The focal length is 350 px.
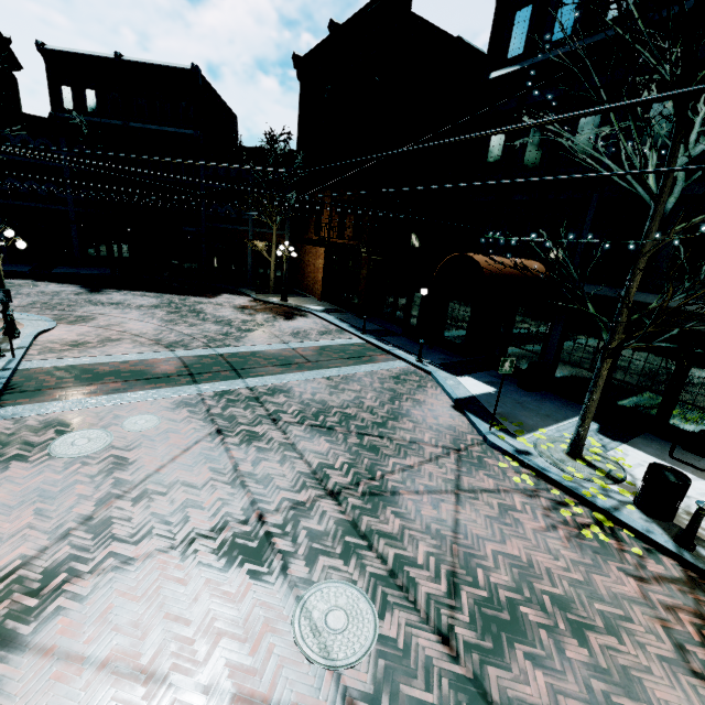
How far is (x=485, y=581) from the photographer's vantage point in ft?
16.5

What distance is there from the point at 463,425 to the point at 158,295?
19.4 metres

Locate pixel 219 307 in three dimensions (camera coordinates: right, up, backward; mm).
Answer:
(-7402, 2488, -19656)

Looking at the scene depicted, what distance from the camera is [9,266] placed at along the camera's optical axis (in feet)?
79.4

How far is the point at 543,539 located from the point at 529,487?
141 centimetres

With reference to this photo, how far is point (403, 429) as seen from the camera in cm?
893

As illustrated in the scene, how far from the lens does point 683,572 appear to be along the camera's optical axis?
557cm

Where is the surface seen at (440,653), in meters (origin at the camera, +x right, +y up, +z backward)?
(1.01, -3.48, -4.07)

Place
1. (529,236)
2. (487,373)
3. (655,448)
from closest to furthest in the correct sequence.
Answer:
1. (655,448)
2. (529,236)
3. (487,373)

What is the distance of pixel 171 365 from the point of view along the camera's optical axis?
1120 centimetres

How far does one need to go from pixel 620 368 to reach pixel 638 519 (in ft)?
17.8

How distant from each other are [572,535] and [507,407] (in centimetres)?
484

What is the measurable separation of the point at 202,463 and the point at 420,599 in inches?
178

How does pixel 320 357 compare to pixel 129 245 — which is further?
pixel 129 245

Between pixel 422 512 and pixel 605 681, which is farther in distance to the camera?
pixel 422 512

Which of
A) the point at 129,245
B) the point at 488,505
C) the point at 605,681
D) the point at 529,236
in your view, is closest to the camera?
the point at 605,681

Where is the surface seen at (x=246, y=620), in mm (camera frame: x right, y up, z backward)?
(-1260, -3180, -4180)

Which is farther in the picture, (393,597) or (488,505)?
(488,505)

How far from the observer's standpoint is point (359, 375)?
39.9 feet

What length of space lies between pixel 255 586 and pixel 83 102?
34352 millimetres

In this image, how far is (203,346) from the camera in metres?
13.2

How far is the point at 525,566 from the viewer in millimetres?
5344

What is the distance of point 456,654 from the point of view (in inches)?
160
